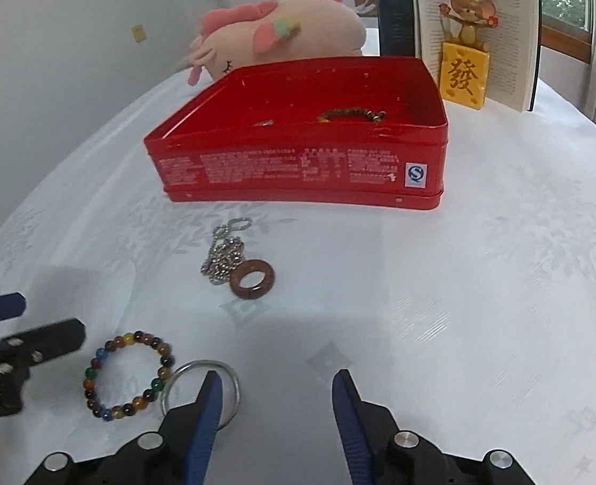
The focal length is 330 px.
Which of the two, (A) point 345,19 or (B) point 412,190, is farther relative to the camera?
(A) point 345,19

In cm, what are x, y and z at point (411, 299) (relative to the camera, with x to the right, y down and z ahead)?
(6.6, 3.1, 18.0)

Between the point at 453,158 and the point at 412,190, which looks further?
the point at 453,158

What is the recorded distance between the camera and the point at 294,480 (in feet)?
0.38

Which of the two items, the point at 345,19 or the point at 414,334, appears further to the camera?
the point at 345,19

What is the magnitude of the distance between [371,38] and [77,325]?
34.83 inches

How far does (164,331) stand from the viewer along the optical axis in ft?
0.62

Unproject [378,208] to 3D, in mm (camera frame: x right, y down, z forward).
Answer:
(61, -26, 242)

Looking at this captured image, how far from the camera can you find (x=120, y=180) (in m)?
0.36

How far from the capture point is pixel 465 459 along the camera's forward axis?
6.7 centimetres

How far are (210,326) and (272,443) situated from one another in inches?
3.20

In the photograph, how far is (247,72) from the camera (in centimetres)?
40.8

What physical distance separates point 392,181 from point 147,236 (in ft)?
0.67

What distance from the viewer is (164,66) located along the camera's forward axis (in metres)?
1.48

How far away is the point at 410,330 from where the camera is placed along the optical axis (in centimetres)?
16.6

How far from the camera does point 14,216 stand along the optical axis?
0.41 meters

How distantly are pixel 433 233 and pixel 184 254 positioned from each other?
182 millimetres

